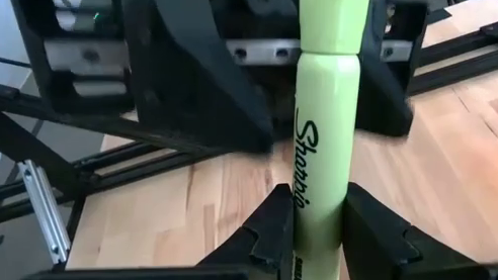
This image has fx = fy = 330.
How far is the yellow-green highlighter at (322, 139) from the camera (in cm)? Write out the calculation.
True size ≈ 1.5 cm
Edges: (294, 139), (353, 141)
Size in the image = √((353 - 294)² + (141 - 139)²) = 59 px
Depth = focal length · true size / size in the image = 330 · 1.5 / 59 = 8.4 cm
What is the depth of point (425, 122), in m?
0.450
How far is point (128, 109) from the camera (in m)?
0.148
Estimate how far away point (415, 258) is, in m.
0.061
